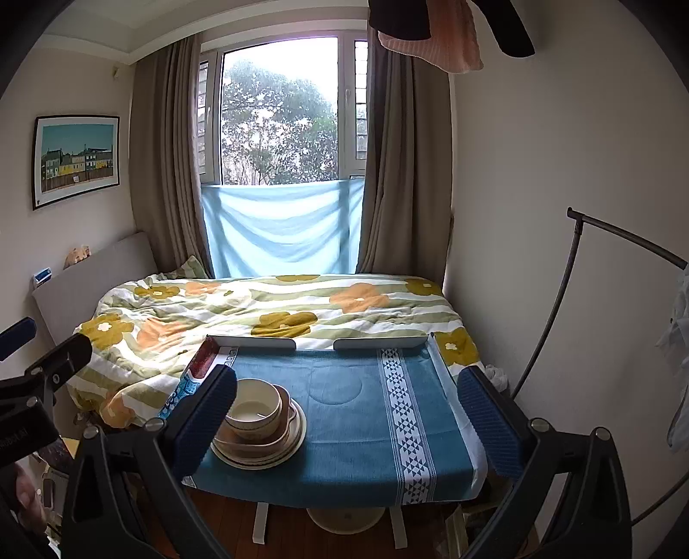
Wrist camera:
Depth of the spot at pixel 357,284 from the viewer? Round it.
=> 142 cm
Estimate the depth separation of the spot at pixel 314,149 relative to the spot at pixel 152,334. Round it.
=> 58 cm
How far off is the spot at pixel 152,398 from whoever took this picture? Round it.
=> 68 cm
